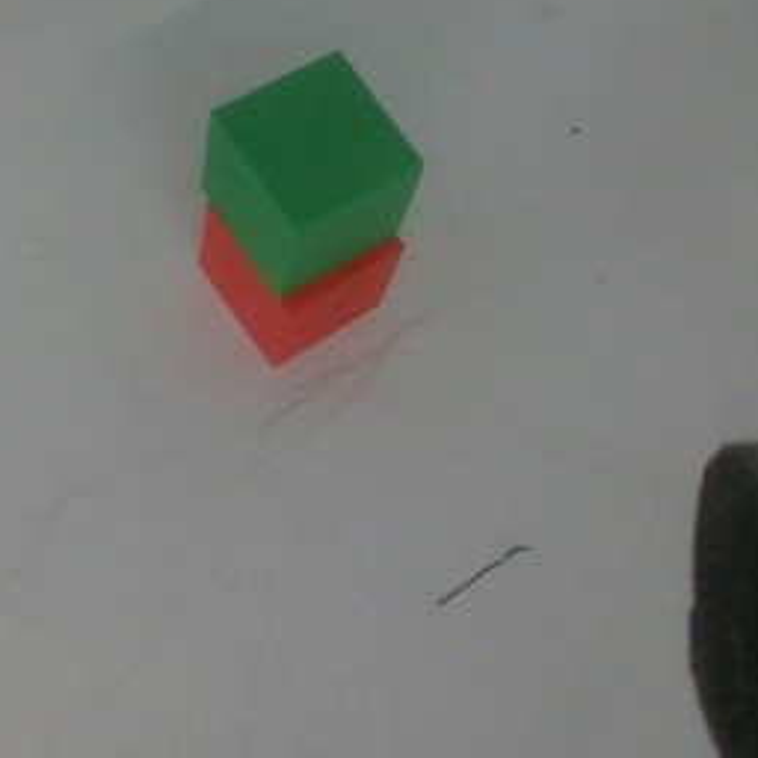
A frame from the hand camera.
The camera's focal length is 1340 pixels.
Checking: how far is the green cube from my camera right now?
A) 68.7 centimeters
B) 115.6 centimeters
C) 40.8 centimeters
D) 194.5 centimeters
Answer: C) 40.8 centimeters
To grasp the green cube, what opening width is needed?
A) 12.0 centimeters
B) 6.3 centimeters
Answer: B) 6.3 centimeters
